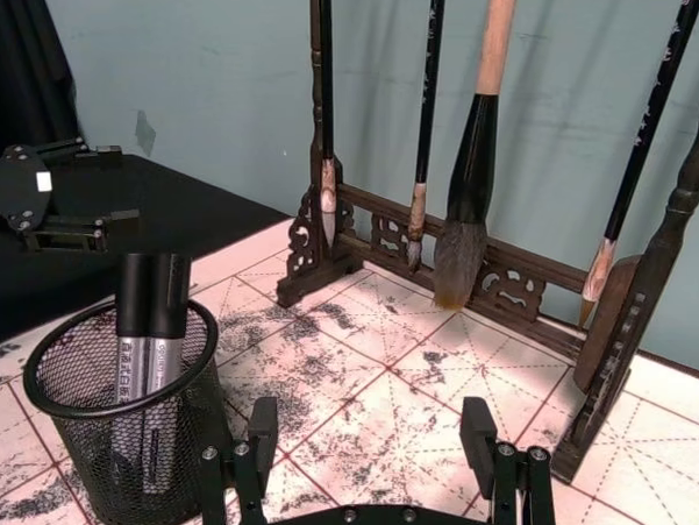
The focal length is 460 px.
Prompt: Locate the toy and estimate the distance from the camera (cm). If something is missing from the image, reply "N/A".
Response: N/A

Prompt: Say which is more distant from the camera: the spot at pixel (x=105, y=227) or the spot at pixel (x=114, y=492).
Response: the spot at pixel (x=105, y=227)

